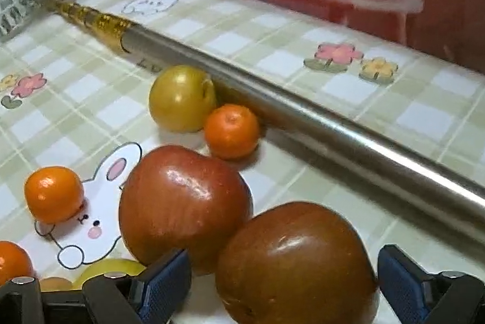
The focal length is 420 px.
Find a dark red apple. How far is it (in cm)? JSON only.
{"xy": [298, 282], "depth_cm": 14.6}
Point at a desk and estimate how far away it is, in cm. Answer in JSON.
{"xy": [473, 121], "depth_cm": 28.7}
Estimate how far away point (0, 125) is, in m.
0.33
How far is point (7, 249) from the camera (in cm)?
19.3
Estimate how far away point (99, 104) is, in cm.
33.1
